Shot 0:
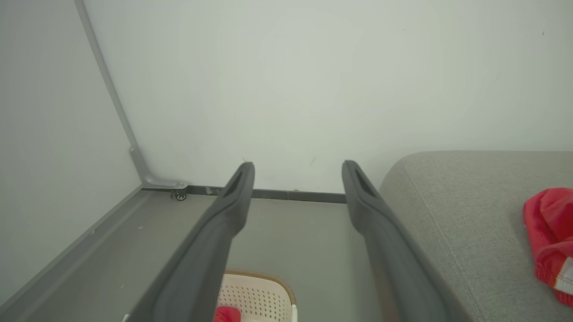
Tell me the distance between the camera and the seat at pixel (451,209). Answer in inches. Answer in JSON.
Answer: {"value_in": 14.7}
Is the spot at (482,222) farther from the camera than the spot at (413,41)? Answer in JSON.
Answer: {"value": false}
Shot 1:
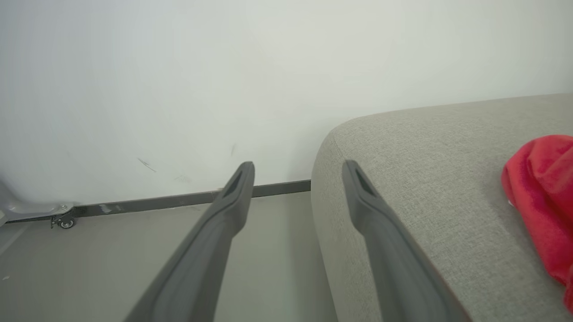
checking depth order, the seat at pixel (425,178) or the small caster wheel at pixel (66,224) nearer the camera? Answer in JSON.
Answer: {"value": "seat"}
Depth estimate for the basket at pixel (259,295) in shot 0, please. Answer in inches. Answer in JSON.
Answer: {"value_in": 22.4}
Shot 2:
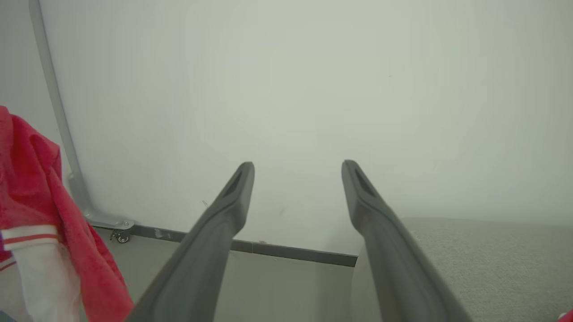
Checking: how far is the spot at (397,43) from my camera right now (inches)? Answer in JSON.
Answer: {"value_in": 20.0}
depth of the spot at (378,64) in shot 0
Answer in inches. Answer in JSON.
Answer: {"value_in": 25.5}
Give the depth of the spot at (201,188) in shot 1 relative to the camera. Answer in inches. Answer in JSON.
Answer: {"value_in": 30.6}
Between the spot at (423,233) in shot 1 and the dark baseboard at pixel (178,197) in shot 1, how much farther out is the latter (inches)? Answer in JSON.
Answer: {"value_in": 22.9}
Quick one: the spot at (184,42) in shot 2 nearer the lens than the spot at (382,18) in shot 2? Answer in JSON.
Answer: {"value": false}
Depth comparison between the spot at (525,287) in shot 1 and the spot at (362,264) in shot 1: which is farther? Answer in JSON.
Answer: {"value": "spot at (362,264) in shot 1"}
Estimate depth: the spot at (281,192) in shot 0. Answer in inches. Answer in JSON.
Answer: {"value_in": 39.0}
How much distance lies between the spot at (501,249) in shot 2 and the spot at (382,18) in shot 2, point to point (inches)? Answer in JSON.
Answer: {"value_in": 20.8}
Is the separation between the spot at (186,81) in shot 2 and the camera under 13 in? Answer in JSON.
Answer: {"value": false}
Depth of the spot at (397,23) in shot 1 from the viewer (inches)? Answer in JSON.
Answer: {"value_in": 20.1}
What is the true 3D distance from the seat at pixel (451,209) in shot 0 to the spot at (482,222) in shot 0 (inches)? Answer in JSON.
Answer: {"value_in": 1.9}
